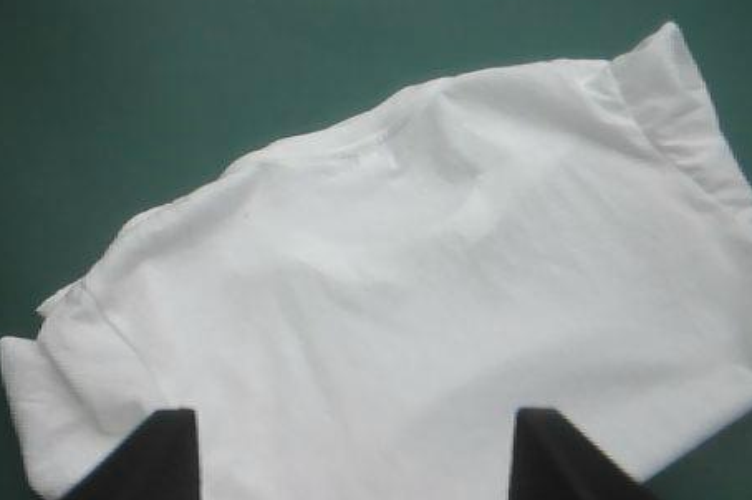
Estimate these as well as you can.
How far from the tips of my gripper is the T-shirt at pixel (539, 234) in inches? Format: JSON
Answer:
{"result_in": 16.5}
